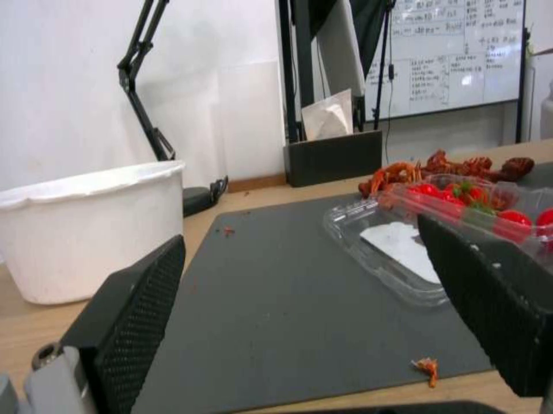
(1) What margin of depth does pixel (x=447, y=85) have over pixel (x=271, y=384)? Answer in metres. Number only.
Solution: 2.30
(2) Which sits further from the lens, pixel (x=262, y=273) or pixel (x=462, y=77)?
Solution: pixel (x=462, y=77)
(3) which one is more distant pixel (x=417, y=72) or pixel (x=335, y=155)
Solution: pixel (x=417, y=72)
